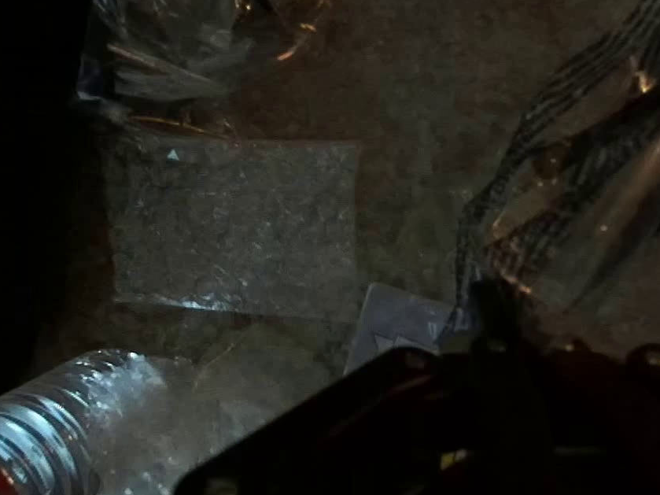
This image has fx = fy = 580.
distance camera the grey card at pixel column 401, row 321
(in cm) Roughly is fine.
25 centimeters.
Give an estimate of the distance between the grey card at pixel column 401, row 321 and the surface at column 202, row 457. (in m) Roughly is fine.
0.14 meters.
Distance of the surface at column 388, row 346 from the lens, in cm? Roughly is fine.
26 centimeters.
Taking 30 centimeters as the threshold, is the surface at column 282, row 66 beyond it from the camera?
No.
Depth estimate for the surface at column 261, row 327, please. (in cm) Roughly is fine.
28 centimeters.
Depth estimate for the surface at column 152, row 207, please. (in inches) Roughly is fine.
11 inches.
